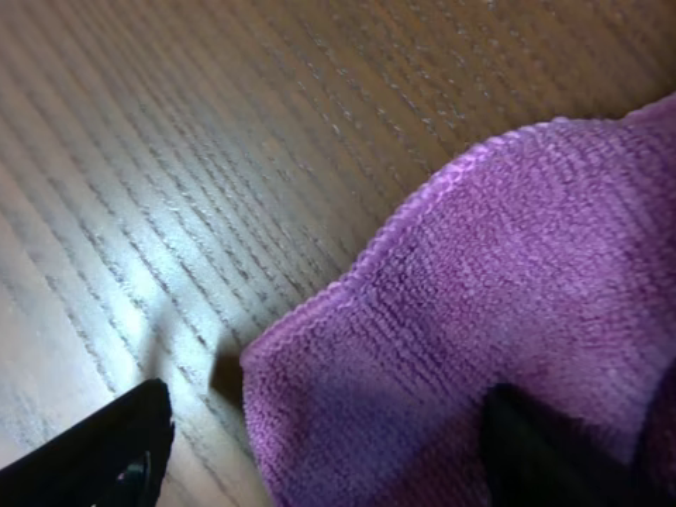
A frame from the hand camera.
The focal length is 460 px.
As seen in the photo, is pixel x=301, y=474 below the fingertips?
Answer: yes
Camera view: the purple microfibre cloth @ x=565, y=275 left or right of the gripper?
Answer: right
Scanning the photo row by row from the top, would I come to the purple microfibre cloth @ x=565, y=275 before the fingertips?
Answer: yes
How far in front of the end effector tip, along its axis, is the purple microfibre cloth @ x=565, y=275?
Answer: ~0.6cm
